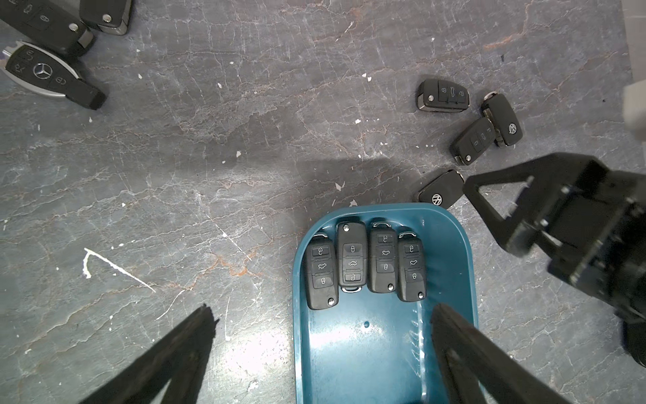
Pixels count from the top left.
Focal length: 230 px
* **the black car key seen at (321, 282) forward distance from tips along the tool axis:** 3.9 inches
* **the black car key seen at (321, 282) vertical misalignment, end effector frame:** down: 3.4 inches
